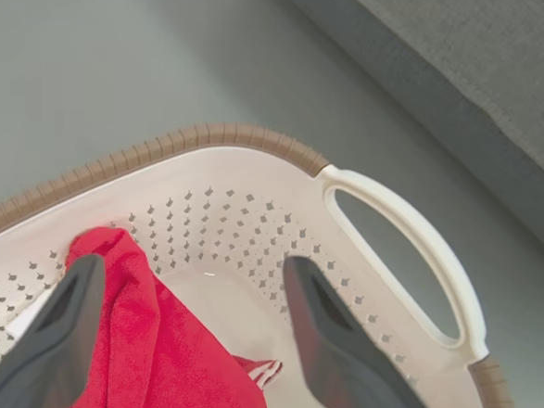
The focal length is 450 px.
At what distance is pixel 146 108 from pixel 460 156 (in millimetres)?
301

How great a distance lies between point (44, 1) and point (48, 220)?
0.379m

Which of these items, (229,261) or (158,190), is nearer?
(158,190)

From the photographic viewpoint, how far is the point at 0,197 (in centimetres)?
39.2

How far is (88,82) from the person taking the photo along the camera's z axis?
47.2cm

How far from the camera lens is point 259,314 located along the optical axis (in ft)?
1.185

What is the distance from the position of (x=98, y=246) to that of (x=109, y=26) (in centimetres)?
35.3

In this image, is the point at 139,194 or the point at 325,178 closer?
the point at 325,178

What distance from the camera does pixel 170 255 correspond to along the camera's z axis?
0.353 meters

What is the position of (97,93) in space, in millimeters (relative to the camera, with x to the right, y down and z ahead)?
(-185, -118, 469)

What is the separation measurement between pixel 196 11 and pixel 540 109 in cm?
38.9

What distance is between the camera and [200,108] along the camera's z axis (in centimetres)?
48.9

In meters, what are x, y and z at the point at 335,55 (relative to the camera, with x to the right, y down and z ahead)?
(0.073, -0.175, 0.564)

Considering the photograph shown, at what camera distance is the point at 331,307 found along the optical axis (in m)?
0.089

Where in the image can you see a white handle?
(407, 236)

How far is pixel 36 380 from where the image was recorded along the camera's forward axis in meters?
0.068

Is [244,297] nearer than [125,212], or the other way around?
[125,212]

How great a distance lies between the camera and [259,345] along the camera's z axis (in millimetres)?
360
